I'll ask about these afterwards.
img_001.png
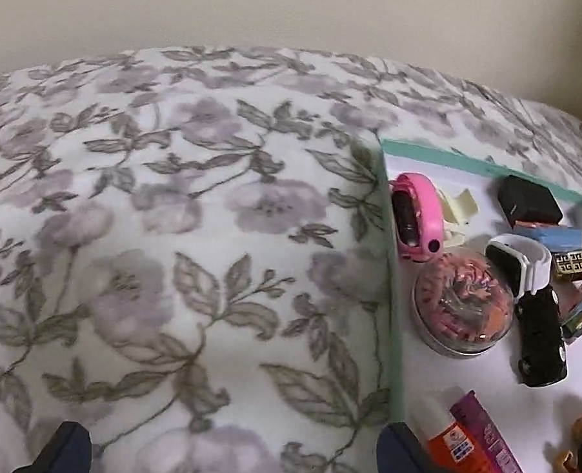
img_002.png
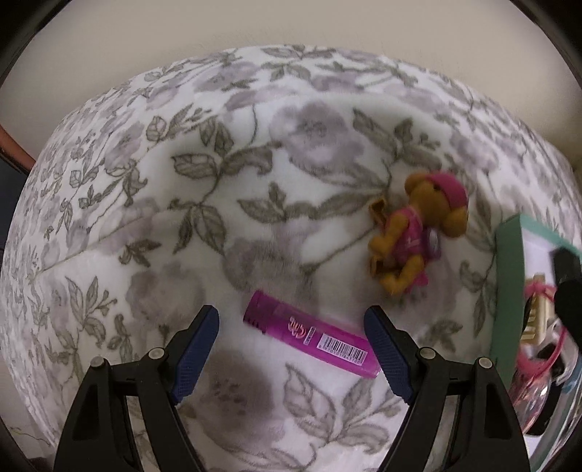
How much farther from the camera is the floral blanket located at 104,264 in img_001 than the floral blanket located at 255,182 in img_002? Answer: 11.5 cm
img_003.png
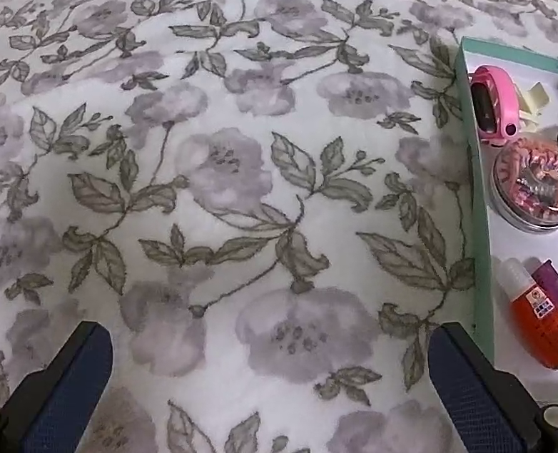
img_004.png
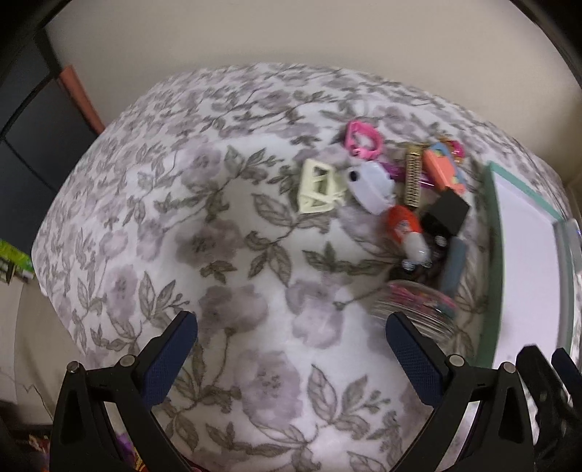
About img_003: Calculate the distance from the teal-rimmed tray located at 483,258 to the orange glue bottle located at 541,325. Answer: approx. 5.5 cm
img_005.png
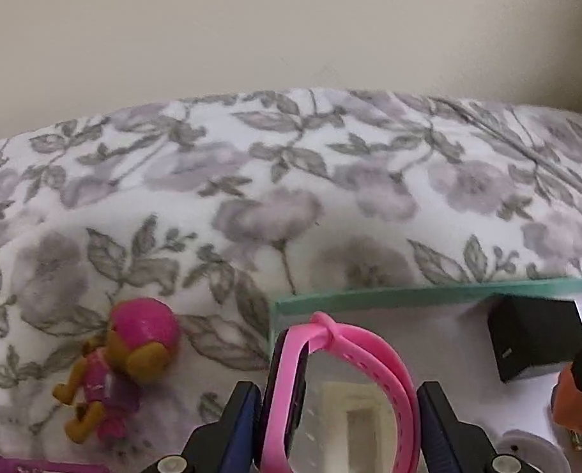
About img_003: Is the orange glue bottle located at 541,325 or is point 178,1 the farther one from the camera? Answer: point 178,1
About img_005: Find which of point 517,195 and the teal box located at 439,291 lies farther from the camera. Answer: point 517,195
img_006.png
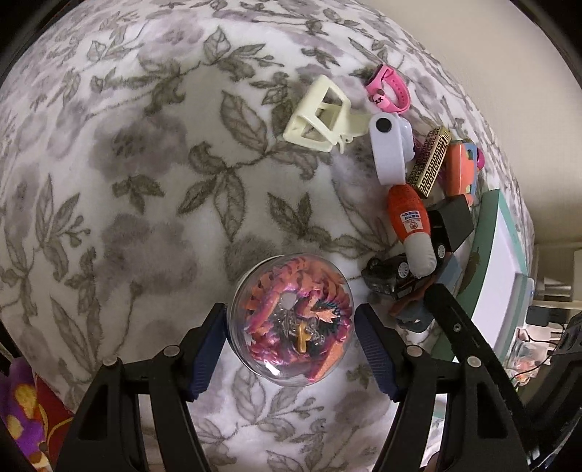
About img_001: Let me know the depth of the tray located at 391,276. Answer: approx. 24.7 cm
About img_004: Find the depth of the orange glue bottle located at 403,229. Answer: approx. 17.6 cm
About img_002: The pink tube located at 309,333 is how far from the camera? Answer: approx. 10.9 cm
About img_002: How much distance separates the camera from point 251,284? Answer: approx. 12.7 cm
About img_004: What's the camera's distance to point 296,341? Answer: approx. 18.2 cm
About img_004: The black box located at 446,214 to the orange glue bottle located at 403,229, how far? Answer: approx. 6.1 cm
